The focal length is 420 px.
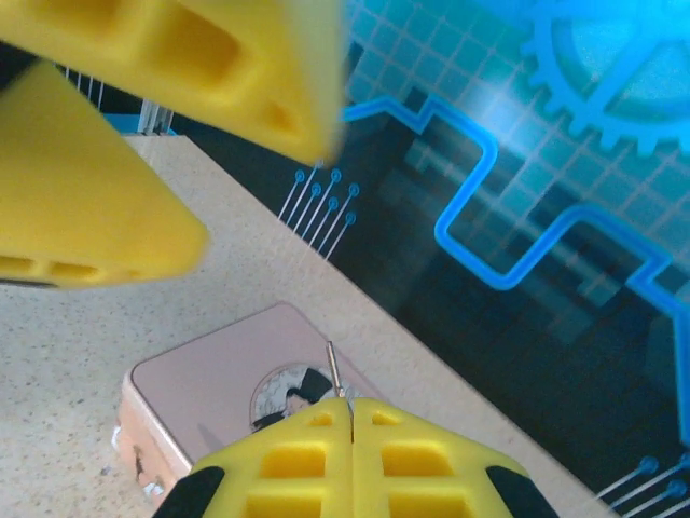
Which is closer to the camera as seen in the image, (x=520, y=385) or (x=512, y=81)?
(x=512, y=81)

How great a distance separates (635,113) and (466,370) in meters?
0.378

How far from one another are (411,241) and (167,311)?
0.333 meters

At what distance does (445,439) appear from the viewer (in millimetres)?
72

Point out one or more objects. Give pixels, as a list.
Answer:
- key (335, 370)

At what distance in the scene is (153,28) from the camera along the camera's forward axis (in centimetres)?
4.7

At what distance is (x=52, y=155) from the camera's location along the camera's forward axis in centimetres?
9.7

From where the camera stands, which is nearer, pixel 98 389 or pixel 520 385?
pixel 98 389

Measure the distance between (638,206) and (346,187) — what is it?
370 millimetres

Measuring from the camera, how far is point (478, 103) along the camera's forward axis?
1.693ft

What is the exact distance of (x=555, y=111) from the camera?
476 mm

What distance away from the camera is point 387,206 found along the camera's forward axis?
0.611 meters

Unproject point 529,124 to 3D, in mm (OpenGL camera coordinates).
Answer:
(216, 163, -493)

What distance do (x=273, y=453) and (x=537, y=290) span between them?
52.8 cm

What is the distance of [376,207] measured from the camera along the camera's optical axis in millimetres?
619

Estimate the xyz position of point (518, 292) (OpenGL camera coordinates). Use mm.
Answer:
(223, -38, -546)

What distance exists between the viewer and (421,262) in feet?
1.984

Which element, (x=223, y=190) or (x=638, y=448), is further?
(x=223, y=190)
